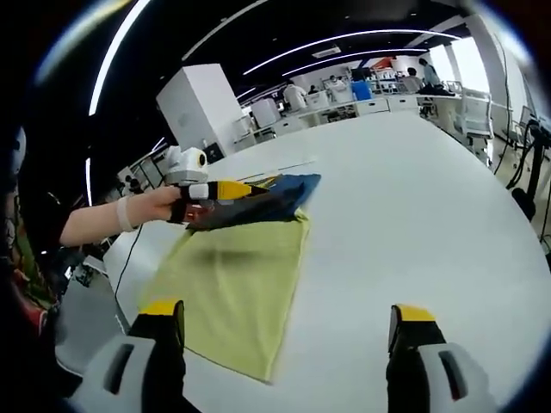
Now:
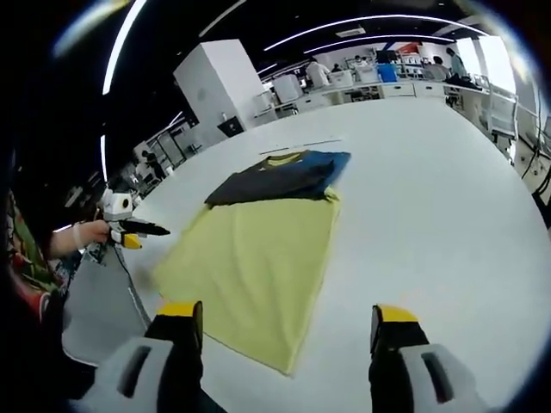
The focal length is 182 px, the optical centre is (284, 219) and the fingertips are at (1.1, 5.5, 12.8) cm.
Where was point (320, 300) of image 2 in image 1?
[293, 314]
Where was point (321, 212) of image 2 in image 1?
[292, 232]
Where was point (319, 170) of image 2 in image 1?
[291, 193]
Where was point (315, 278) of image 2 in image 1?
[287, 293]
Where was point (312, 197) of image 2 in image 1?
[283, 219]
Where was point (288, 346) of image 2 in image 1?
[265, 356]
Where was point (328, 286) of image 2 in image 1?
[299, 301]
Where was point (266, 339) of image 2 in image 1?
[243, 350]
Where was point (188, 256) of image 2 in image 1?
[170, 279]
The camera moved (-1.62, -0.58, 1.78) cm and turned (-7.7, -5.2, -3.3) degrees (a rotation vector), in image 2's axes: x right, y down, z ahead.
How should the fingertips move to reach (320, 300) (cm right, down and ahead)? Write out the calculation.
Match in image 1: (293, 314)
Lens distortion: too large to triangulate
Estimated depth ≈ 16.2 cm
Right of the camera ≈ 3.5 cm
Down from the camera ≈ 7.9 cm
From the fingertips = (right, down, depth) − fingertips = (3.5, 7.9, 16.2) − (1.1, 5.5, 12.8) = (2.4, 2.4, 3.4) cm
Is that point where the fingertips would close? no
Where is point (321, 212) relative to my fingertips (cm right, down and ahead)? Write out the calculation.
Match in image 1: (292, 232)
Lens distortion: too large to triangulate
Estimated depth ≈ 25.8 cm
Right of the camera = (x − centre x) × depth ÷ focal length = (321 − 284) × 25.8 ÷ 182 = 5.2 cm
Down from the camera = (y − centre y) × depth ÷ focal length = (212 − 219) × 25.8 ÷ 182 = -1.0 cm
From the fingertips = (right, down, depth) − fingertips = (5.2, -1.0, 25.8) − (1.1, 5.5, 12.8) = (4.1, -6.5, 13.0) cm
Is that point where the fingertips would close? no
